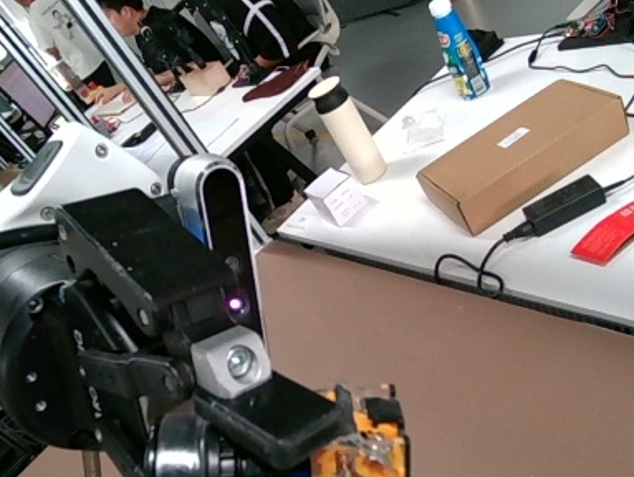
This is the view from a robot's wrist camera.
Are the camera and the surface at (x=465, y=239) separated by more than 0.6 m? Yes
Need the camera-distance difference: the surface at (x=548, y=60) minus the surface at (x=171, y=315). Give it in metres. A rough figure will do. About 1.12 m
What's the depth to the surface at (x=267, y=310), in metres? A rough figure will do. About 1.15 m
From the camera's point of view, is the surface at (x=578, y=120) more than 1.6 m away? No
